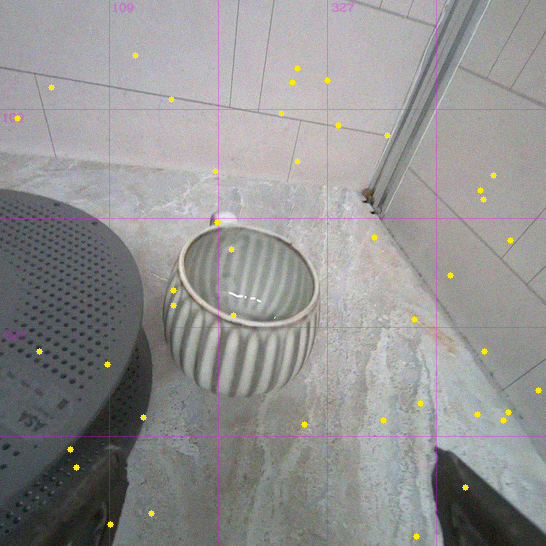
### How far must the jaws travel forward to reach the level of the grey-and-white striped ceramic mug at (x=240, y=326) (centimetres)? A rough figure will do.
Around 7 cm.

